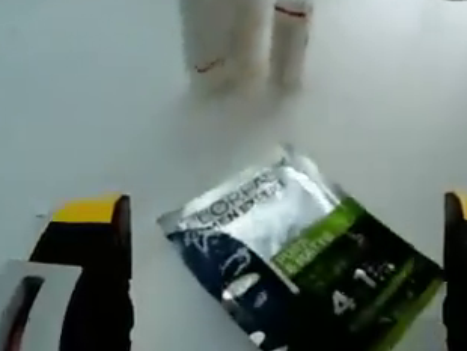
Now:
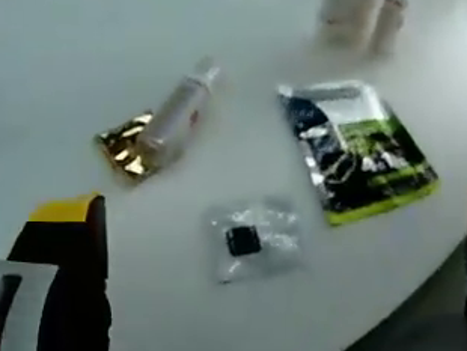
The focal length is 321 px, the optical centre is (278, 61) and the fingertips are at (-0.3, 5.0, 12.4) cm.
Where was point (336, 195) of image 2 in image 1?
out of view
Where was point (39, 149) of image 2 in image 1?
out of view
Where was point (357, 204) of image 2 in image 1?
out of view
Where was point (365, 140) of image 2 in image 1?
[322, 264]
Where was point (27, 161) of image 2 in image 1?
out of view
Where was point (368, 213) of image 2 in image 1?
out of view
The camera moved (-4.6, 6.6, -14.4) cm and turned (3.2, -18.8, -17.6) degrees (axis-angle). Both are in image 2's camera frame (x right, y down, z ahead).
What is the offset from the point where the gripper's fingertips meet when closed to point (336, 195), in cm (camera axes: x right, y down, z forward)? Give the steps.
In image 1: out of view, so can't triangulate
Depth by eye ≈ 24.3 cm
Right of the camera ≈ 4.7 cm
Down from the camera ≈ 10.9 cm
From the fingertips = (right, down, depth) − fingertips = (4.7, 10.9, 24.3) − (-0.3, 5.0, 12.4) = (5.0, 5.9, 11.9) cm
Between the fingers? no
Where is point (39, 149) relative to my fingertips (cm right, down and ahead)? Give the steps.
In image 1: out of view, so can't triangulate
Depth by eye ≈ 22.2 cm
Right of the camera ≈ -21.6 cm
Down from the camera ≈ 8.0 cm
From the fingertips = (right, down, depth) − fingertips = (-21.6, 8.0, 22.2) − (-0.3, 5.0, 12.4) = (-21.3, 3.0, 9.8) cm
Between the fingers? no
